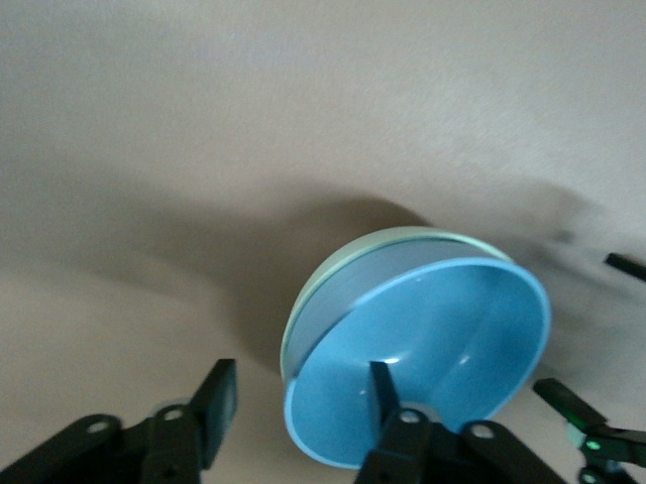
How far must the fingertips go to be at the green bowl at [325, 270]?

5.4 cm

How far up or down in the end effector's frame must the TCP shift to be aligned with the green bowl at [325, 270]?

up: 5.0 cm

